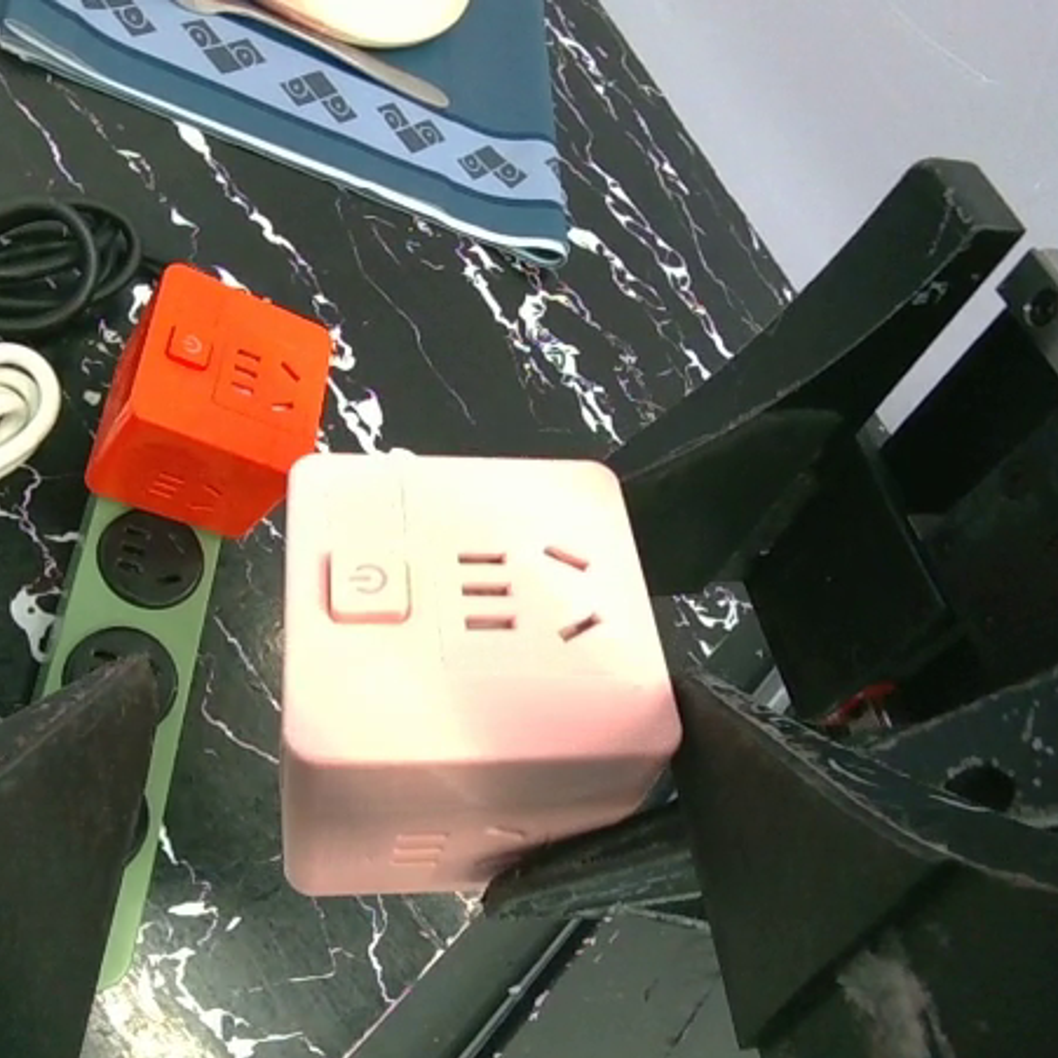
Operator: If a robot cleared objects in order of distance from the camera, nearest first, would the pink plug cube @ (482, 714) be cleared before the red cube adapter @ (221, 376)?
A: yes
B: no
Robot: A
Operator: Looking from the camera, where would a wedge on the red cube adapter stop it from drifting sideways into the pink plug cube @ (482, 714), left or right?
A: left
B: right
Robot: B
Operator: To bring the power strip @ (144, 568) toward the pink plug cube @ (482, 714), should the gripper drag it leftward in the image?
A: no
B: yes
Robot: A
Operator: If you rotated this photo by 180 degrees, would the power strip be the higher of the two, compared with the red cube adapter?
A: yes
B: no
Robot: A
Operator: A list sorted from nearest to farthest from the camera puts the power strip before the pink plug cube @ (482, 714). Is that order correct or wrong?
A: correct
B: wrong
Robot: B
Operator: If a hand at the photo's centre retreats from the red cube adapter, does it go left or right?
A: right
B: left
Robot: A
